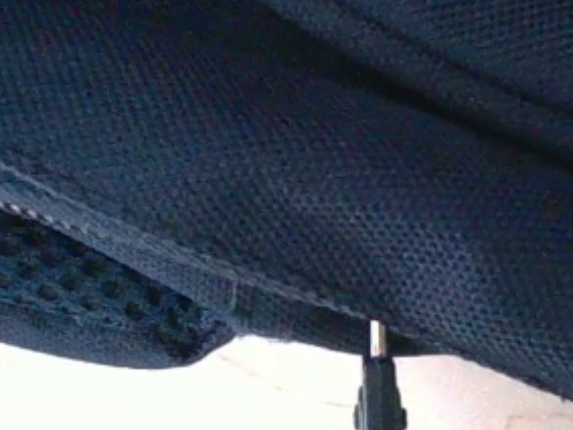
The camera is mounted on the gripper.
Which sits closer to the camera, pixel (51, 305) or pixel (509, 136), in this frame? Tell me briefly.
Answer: Pixel (509, 136), by the look of it.
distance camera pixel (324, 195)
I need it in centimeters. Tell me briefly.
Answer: About 7.3 cm.
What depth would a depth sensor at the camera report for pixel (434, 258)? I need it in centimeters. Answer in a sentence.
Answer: It's about 7.2 cm away.
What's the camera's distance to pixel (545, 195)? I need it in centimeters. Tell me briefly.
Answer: Roughly 7.4 cm.
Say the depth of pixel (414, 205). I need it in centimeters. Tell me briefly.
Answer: Roughly 7.2 cm from the viewpoint.
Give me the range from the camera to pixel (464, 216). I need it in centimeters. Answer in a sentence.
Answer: Its depth is about 7.2 cm.
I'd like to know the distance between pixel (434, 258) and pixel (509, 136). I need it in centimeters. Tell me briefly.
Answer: Roughly 1.7 cm in a straight line.
